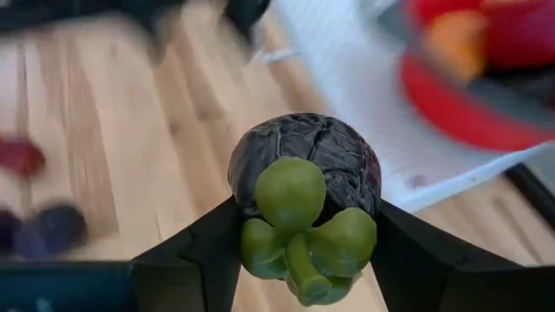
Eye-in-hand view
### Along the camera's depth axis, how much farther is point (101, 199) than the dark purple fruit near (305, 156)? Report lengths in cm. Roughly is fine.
26 cm behind.

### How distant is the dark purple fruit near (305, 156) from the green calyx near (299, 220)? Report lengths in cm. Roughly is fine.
approx 2 cm

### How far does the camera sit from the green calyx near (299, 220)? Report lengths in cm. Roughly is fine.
The green calyx near (299, 220) sits about 8 cm away.

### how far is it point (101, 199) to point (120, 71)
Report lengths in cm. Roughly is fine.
~21 cm

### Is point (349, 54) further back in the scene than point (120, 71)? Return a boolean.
false

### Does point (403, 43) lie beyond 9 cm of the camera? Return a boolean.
true

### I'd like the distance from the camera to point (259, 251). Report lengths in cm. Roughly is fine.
8 cm or so.

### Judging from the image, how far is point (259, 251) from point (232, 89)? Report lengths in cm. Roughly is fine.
Best guess: 38 cm.

